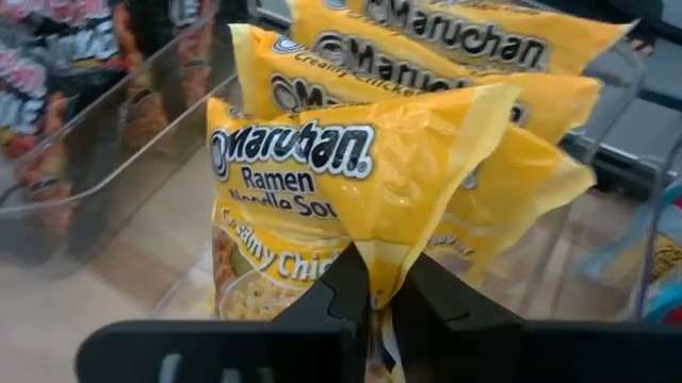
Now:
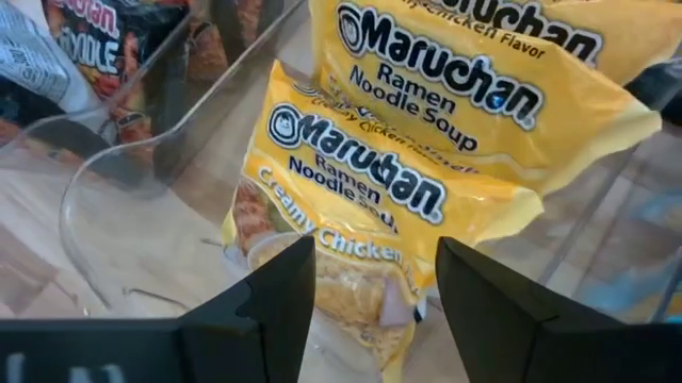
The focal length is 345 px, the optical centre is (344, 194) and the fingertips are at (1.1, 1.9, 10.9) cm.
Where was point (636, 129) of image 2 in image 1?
[572, 183]
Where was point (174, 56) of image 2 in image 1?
[106, 120]
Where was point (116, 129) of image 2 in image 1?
[25, 197]
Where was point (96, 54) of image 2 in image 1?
[12, 114]
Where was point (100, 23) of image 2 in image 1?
[22, 83]
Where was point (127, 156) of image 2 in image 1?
[35, 226]
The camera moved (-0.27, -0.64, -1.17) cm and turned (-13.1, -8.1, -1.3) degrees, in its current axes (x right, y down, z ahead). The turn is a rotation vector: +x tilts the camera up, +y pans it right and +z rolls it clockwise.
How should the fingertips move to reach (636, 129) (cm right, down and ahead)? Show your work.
In image 1: (572, 183)
Lens distortion: small
With the camera's turn undone = (572, 183) rotated by (13.1, 8.1, 1.3) degrees = (661, 102)
Shift in y = 102 − 129 = -27 px
Pixels from centre = 102 − 194 = -92 px
Depth = (focal length × move down − pixels from centre × move ahead) ÷ shift = (345 × (-0.64) − (-92) × (-1.17)) ÷ (-27) = (-220.8 − 107.64) ÷ (-27) = -328.44 ÷ (-27) = 12.2 cm
Right of the camera ≈ 10.5 cm
Down from the camera ≈ -2.3 cm
From the fingertips = (right, down, depth) − fingertips = (10.5, -2.3, 12.2) − (1.1, 1.9, 10.9) = (9.4, -4.2, 1.3) cm
Would closing now pinch that exact spot? no
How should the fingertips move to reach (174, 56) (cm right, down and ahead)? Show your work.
In image 1: (106, 120)
Lens distortion: small
With the camera's turn undone = (106, 120) rotated by (13.1, 8.1, 1.3) degrees = (160, 37)
Shift in y = 37 − 56 = -19 px
Pixels from centre = 37 − 194 = -157 px
Depth = (focal length × move down − pixels from centre × move ahead) ÷ shift = (345 × (-0.64) − (-157) × (-1.17)) ÷ (-19) = (-220.8 − 183.69) ÷ (-19) = -404.49 ÷ (-19) = 21.3 cm
Right of the camera = (x − centre x) × depth ÷ focal length = (174 − 344) × 21.3 ÷ 345 = -10.5 cm
Down from the camera = (y − centre y) × depth ÷ focal length = (56 − 194) × 21.3 ÷ 345 = -8.5 cm
From the fingertips = (right, down, depth) − fingertips = (-10.5, -8.5, 21.3) − (1.1, 1.9, 10.9) = (-11.6, -10.4, 10.4) cm
Would closing now pinch that exact spot? no
